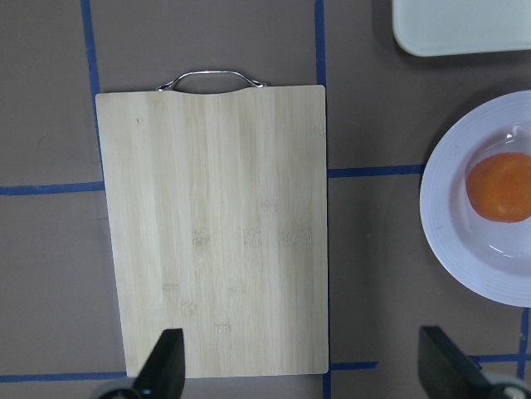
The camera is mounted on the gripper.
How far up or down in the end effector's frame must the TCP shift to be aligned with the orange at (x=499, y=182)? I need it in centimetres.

Up by 5.2 centimetres.

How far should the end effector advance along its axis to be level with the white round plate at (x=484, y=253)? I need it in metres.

About 0.271 metres.

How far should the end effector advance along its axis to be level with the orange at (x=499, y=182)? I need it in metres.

About 0.227 metres.

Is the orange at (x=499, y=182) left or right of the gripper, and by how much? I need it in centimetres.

Right by 21.8 centimetres.

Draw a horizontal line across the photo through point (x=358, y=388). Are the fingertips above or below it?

Above.

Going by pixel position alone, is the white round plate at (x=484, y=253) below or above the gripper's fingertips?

Above.

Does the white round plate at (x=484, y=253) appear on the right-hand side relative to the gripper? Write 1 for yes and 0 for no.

1

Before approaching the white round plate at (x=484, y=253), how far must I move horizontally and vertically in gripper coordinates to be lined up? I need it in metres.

Right by 0.232 metres, down by 0.030 metres.

